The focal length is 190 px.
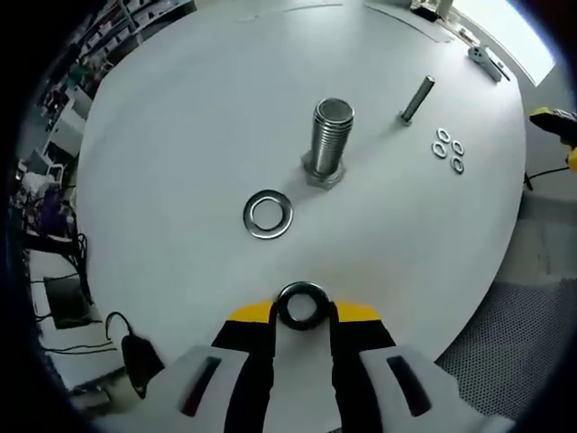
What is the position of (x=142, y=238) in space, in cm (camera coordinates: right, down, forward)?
(-15.0, 1.9, 13.6)

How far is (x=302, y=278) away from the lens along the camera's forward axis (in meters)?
0.128

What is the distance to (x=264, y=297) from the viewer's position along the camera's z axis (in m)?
0.126

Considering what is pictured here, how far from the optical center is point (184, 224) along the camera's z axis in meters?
0.137

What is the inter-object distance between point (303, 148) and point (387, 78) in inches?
6.05

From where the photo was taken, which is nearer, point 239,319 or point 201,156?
point 239,319

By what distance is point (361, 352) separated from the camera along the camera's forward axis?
0.061m

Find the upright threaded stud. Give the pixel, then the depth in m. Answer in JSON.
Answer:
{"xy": [330, 139], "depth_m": 0.088}

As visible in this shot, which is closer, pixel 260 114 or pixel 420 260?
pixel 420 260

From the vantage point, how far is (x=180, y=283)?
0.421 ft

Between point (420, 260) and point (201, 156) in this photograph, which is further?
point (201, 156)

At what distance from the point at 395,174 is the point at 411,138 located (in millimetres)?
50

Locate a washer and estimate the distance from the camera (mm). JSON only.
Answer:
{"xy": [301, 305], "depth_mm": 125}

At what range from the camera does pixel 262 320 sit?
0.084 m

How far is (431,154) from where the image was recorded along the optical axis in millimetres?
145

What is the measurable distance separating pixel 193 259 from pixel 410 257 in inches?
6.72

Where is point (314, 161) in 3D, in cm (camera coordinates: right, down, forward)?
(0.9, -3.7, 11.9)

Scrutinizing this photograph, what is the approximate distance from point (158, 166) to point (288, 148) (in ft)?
0.442

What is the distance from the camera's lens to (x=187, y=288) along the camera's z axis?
5.03 inches
